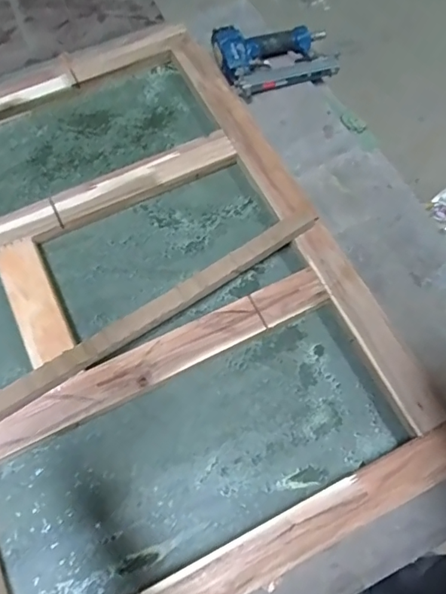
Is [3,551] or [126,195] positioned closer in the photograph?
[3,551]

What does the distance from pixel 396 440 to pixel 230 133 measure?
497mm

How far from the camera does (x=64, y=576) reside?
0.529 metres

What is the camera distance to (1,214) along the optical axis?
0.708 m

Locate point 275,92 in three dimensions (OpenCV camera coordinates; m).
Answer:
(0.093, -0.357, 0.831)

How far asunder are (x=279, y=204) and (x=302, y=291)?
0.142 meters

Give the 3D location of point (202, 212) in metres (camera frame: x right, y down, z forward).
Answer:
(-0.031, -0.126, 0.707)

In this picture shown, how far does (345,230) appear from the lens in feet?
2.375

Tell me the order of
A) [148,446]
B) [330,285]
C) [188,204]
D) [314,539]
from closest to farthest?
1. [314,539]
2. [148,446]
3. [330,285]
4. [188,204]

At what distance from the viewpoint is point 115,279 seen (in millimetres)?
661

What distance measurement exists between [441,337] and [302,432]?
0.237m

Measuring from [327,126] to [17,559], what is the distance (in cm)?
75.5

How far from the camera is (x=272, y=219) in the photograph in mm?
699

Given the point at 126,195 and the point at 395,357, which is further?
the point at 126,195

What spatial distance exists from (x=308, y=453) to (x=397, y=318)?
22.4 cm

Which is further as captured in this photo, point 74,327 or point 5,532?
point 74,327

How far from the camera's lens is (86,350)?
0.575m

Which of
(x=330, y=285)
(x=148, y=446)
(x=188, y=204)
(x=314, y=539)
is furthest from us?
(x=188, y=204)

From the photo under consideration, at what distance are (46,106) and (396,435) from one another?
72.2 centimetres

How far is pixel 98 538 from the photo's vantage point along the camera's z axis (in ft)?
1.775

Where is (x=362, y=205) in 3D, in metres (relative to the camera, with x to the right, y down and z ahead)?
(0.215, -0.142, 0.733)

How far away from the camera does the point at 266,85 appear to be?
2.685 ft

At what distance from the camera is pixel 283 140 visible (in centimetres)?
78.3
